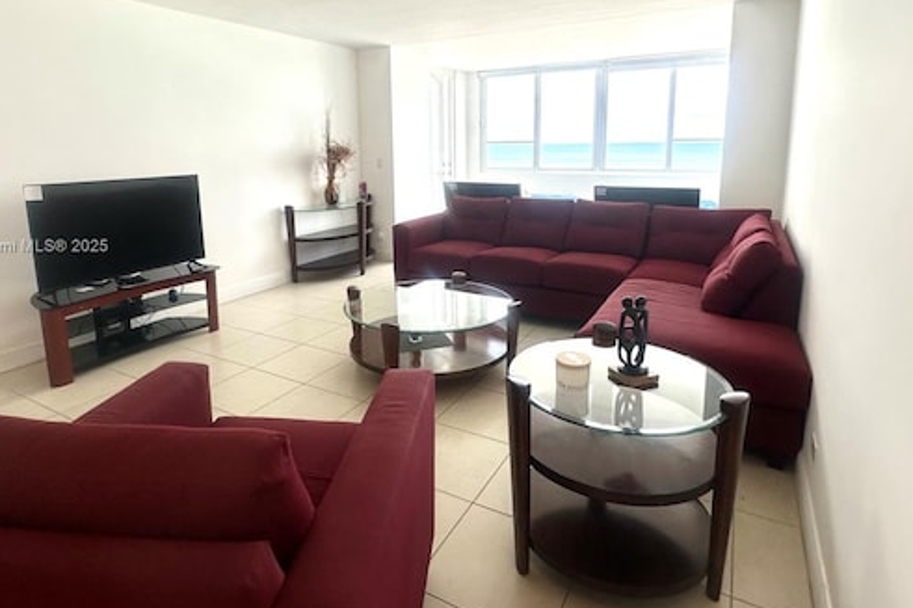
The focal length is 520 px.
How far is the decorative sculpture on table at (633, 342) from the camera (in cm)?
184.5
